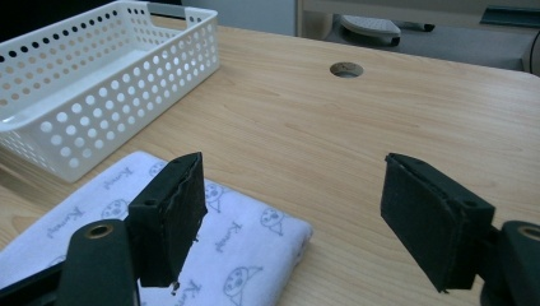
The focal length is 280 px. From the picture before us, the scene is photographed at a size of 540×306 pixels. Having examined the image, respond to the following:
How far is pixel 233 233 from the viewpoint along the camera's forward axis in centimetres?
20.3

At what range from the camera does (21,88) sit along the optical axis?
37.4cm

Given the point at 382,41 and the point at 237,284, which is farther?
the point at 382,41

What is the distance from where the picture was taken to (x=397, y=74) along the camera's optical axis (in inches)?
15.64

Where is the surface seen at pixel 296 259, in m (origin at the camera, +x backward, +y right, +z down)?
(-0.200, 0.019, 0.077)

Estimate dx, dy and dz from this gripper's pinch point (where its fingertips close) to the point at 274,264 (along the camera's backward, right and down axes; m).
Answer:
(-0.063, -0.006, 0.065)

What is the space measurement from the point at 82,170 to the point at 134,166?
74 mm

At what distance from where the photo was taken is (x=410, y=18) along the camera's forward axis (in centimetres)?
124.5

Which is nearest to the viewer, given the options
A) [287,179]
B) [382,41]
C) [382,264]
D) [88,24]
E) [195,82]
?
[382,264]

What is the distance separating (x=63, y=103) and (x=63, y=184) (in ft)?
0.297

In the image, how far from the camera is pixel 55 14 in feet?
3.388

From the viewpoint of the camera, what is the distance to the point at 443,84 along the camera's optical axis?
373 millimetres

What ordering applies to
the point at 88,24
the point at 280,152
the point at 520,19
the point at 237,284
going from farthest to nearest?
the point at 520,19, the point at 88,24, the point at 280,152, the point at 237,284

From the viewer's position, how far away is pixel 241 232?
20.3 cm

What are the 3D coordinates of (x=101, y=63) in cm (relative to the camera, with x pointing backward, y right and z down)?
(-45.9, -28.1, -14.9)

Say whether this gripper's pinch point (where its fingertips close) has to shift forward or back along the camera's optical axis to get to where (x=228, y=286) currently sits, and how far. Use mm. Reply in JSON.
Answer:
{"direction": "forward", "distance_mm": 63}

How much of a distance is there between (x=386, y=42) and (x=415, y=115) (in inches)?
65.73

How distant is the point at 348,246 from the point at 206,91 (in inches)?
11.14

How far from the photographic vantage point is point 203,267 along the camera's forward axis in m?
0.185

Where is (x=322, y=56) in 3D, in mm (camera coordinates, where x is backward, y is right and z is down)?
(-452, 87, -157)

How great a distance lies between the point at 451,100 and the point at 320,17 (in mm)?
1510

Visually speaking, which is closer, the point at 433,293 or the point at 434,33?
the point at 433,293

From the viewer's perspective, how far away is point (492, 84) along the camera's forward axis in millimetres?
367

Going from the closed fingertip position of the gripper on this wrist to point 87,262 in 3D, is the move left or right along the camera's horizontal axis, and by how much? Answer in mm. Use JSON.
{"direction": "left", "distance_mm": 45}

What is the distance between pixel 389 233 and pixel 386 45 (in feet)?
5.877

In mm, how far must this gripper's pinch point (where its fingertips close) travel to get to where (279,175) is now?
162

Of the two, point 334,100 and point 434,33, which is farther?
point 434,33
